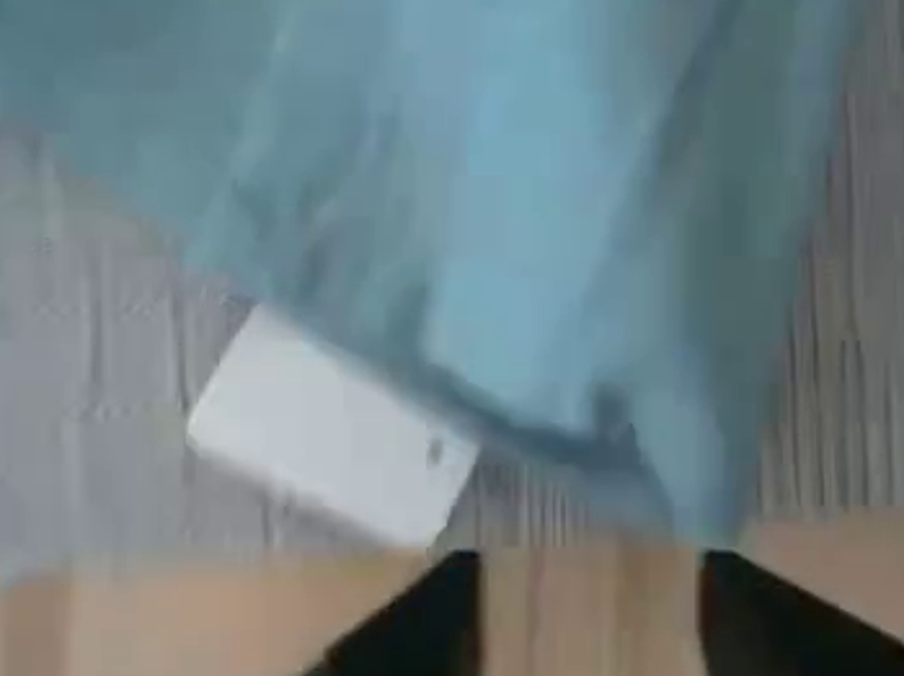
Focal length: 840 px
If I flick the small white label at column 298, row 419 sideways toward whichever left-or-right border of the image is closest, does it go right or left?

left

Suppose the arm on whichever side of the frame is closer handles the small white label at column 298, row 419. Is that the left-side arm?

yes

